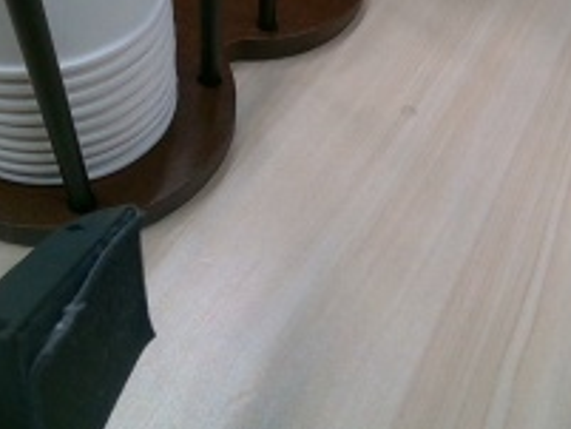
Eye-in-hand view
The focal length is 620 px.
Input: How far back from the lens is pixel x=467, y=237?
Output: 20.3 centimeters or so.
Input: How far is pixel x=134, y=163 located from pixel x=308, y=313?
Output: ~7.1 centimeters
Input: Tell me how far into the scene pixel x=464, y=61 sits, measured from the camera.
Output: Roughly 25.4 centimeters.
Input: Pixel x=134, y=163 is how far from the camera?
Output: Estimated at 19.5 centimeters.
Input: How much distance lies between pixel x=436, y=362 and pixel x=467, y=237, point to point?
Output: Roughly 4.7 centimeters.
Input: Tell me the distance from the viewpoint to pixel x=436, y=362.
Output: I'd say 17.8 centimeters.
